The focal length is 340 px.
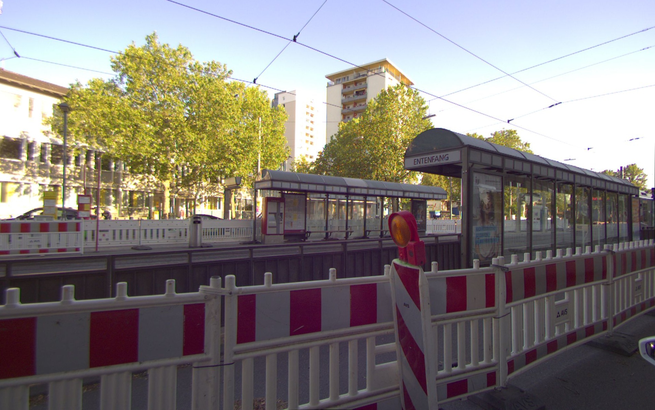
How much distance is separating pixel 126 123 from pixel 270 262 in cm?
2432

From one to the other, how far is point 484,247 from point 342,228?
34.5ft

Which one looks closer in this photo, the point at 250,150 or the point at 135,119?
the point at 135,119

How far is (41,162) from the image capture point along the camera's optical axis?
3124 cm

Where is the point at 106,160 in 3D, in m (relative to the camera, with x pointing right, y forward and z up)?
(-25.63, 38.60, 5.18)

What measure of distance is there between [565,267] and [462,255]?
3.16 meters

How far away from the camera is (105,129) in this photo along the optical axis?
27228mm

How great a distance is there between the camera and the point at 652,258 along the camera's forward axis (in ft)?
16.4

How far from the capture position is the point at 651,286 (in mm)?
4984

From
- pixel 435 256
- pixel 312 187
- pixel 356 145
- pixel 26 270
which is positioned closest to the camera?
pixel 435 256

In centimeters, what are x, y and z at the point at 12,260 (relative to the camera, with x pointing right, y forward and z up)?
(-268, 284, -43)

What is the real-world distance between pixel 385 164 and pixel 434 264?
123 ft

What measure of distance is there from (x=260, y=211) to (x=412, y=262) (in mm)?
10014

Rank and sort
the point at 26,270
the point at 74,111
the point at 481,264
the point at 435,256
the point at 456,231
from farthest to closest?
the point at 74,111
the point at 26,270
the point at 481,264
the point at 456,231
the point at 435,256

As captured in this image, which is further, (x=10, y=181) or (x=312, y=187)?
(x=10, y=181)

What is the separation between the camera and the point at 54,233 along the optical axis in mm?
10974

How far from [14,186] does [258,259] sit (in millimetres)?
32928

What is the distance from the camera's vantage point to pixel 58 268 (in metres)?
9.14

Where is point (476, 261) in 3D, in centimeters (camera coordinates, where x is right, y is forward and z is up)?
(293, 673, -103)

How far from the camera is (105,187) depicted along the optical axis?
36.6 meters

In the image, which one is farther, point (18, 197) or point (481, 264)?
point (18, 197)

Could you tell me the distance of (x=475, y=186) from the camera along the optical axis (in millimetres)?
6818

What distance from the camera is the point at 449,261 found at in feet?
20.7
